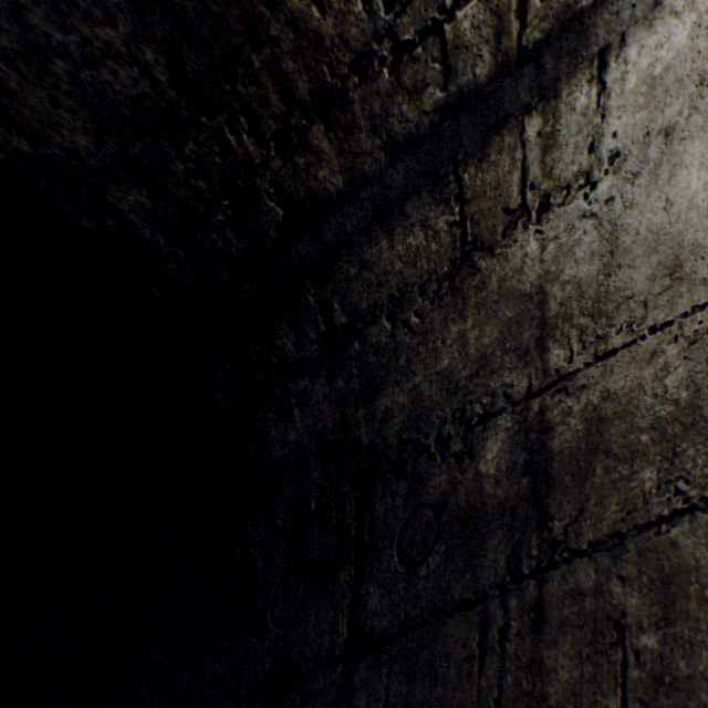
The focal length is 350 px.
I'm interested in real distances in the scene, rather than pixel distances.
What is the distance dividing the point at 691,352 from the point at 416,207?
522 mm

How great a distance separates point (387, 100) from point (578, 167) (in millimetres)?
325

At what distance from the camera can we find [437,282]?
25.4 inches

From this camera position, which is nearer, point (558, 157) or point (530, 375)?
point (558, 157)

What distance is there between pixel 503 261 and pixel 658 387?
340mm

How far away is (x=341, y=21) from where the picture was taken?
443 mm

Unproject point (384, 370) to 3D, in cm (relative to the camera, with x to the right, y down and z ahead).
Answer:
(6, 3, 70)

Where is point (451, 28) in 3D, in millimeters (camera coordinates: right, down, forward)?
(129, -428, 465)

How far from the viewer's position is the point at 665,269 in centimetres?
60

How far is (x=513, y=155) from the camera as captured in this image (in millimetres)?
558

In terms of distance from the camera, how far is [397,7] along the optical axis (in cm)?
44

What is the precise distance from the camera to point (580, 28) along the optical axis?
0.47 meters

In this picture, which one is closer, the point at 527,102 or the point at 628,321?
the point at 527,102

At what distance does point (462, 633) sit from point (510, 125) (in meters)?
0.87

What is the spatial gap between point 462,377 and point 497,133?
41 centimetres

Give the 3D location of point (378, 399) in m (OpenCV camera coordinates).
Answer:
(0.05, 0.09, 0.72)

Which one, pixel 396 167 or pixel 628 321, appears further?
pixel 628 321

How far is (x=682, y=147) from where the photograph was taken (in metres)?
0.56

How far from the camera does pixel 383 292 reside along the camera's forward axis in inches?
25.6

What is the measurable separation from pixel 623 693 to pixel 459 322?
2.05ft

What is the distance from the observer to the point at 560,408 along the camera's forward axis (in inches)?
25.5
